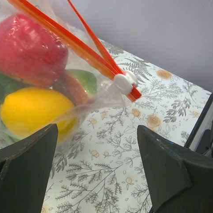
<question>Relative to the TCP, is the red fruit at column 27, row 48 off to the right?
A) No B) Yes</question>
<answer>A</answer>
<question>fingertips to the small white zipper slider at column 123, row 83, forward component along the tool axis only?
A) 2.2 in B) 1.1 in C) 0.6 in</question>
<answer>C</answer>
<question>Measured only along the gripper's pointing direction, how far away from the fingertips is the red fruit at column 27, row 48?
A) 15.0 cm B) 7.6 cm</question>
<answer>B</answer>
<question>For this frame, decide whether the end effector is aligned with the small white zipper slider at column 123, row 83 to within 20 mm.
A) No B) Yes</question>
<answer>A</answer>
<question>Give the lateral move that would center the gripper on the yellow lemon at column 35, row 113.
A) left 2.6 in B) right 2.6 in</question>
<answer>A</answer>
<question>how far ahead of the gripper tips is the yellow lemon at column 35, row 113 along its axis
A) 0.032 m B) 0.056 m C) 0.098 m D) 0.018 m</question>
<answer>A</answer>
